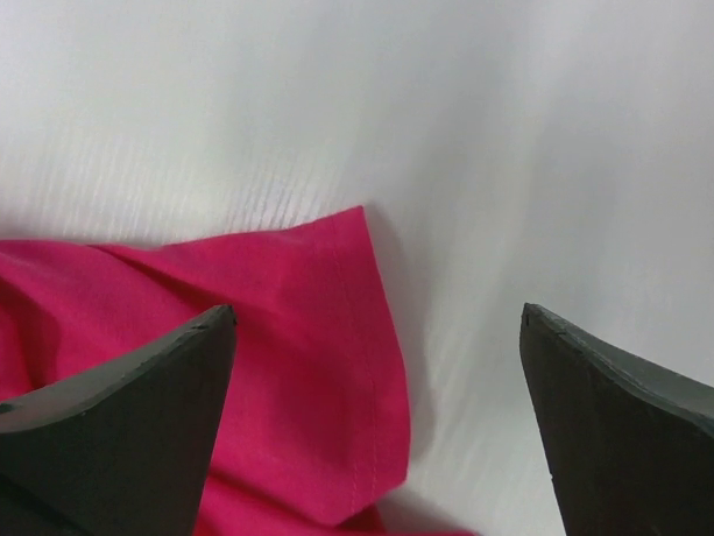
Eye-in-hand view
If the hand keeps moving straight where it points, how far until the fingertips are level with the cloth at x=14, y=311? Around 2.0 centimeters.
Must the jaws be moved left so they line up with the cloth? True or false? True.
